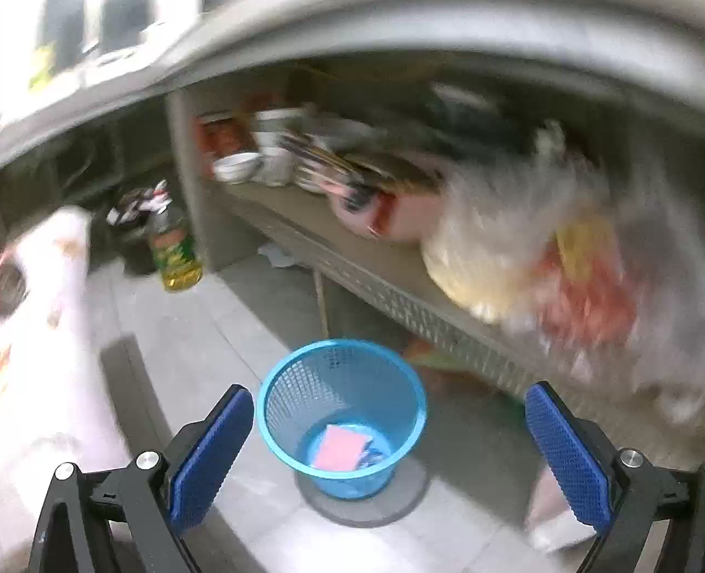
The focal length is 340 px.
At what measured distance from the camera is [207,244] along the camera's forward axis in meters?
1.074

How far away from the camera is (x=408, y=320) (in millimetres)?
445

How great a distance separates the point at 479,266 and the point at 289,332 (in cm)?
62.8

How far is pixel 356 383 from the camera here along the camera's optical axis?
23.41 inches

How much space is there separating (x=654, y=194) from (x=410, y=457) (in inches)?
23.07

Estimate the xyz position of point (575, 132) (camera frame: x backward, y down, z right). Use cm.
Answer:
(-48.9, -29.8, 40.9)

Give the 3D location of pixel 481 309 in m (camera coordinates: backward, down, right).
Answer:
(-0.378, 0.027, 0.151)

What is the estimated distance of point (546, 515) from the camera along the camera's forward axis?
407 millimetres

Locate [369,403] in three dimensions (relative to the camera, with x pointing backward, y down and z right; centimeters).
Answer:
(-60.1, 21.6, 2.8)

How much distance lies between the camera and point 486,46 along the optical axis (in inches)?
7.36

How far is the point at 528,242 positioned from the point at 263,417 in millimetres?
401

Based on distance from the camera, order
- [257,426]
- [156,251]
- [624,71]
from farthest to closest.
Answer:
[156,251] > [257,426] > [624,71]

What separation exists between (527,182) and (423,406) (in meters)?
0.327

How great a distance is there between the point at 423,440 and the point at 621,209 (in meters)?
0.552

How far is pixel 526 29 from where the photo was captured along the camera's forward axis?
0.509 ft

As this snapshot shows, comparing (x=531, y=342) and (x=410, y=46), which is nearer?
(x=410, y=46)

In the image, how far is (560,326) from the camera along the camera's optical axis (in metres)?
0.265

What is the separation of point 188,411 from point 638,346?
2.704ft

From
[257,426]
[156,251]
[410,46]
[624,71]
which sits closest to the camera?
[624,71]

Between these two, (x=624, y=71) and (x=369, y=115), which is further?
(x=369, y=115)

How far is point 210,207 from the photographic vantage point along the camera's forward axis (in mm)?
1023

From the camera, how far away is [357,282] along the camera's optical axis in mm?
502

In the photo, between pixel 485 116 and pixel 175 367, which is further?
pixel 175 367
